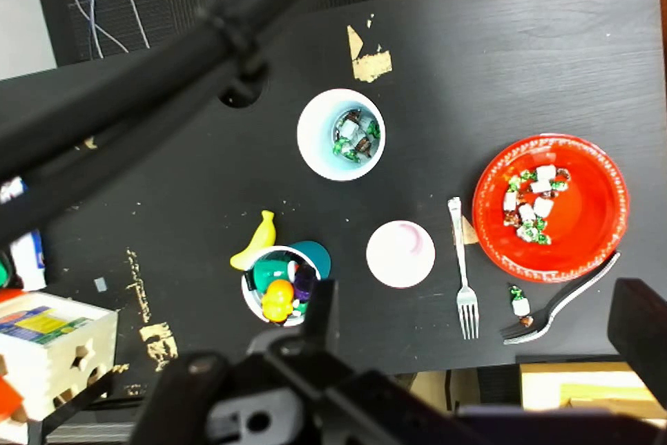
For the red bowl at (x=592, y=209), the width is 17.6cm.
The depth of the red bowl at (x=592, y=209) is 62.7cm.
